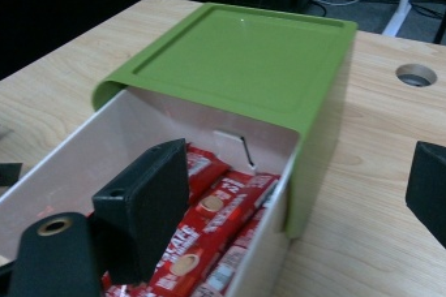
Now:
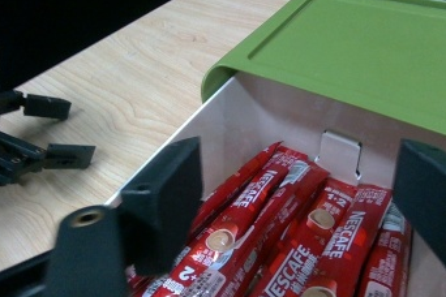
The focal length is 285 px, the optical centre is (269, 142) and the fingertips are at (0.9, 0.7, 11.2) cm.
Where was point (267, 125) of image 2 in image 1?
[173, 130]
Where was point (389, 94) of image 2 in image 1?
[239, 94]
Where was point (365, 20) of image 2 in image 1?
[241, 33]
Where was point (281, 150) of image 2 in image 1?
[190, 150]
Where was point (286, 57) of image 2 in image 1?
[167, 70]
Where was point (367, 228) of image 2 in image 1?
[243, 207]
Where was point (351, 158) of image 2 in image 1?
[240, 151]
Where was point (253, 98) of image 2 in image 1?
[152, 107]
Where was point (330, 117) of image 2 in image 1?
[208, 117]
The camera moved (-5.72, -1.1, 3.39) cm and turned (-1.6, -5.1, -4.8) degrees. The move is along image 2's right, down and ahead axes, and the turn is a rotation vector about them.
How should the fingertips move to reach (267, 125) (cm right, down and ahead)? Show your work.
Same point in image 1: (173, 130)
Lens distortion: small
Without the rotation = (173, 130) rotated by (1.6, 5.1, 4.8) degrees = (202, 116)
Parallax in x = 202 − 267 = -65 px
Pixels from centre = 202 − 269 = -67 px
Depth = (focal length × move right − pixels from centre × move ahead) / parallax = (285 × (-5.72) − (-67) × 3.39) / (-65) = (-1630.2 − (-227.13)) / (-65) = -1403.07 / (-65) = 21.6 cm
Right of the camera = (x − centre x) × depth / focal length = (267 − 269) × 21.6 / 285 = -0.2 cm
Down from the camera = (y − centre y) × depth / focal length = (125 − 142) × 21.6 / 285 = -1.3 cm
Offset = (right, down, depth) − fingertips = (-0.2, -1.3, 21.6) − (0.9, 0.7, 11.2) = (-1.1, -2.0, 10.4) cm
Between the fingers? no
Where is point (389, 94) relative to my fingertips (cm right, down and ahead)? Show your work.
Same point in image 1: (239, 94)
Lens distortion: small
Without the rotation = (239, 94) rotated by (1.6, 5.1, 4.8) degrees = (269, 85)
Parallax in x = 269 − 389 = -120 px
Pixels from centre = 269 − 269 = 0 px
Depth = (focal length × move right − pixels from centre × move ahead) / parallax = (285 × (-5.72) − 0 × 3.39) / (-120) = (-1630.2 − 0) / (-120) = -1630.2 / (-120) = 13.6 cm
Right of the camera = (x − centre x) × depth / focal length = (389 − 269) × 13.6 / 285 = 5.7 cm
Down from the camera = (y − centre y) × depth / focal length = (94 − 142) × 13.6 / 285 = -2.3 cm
Offset = (right, down, depth) − fingertips = (5.7, -2.3, 13.6) − (0.9, 0.7, 11.2) = (4.8, -3.0, 2.4) cm
Between the fingers? no
